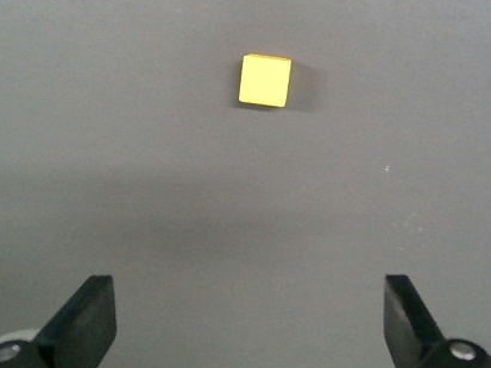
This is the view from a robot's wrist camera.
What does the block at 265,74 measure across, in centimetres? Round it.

About 5 cm, judging by the image.

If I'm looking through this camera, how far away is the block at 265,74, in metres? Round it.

Looks like 0.50 m.

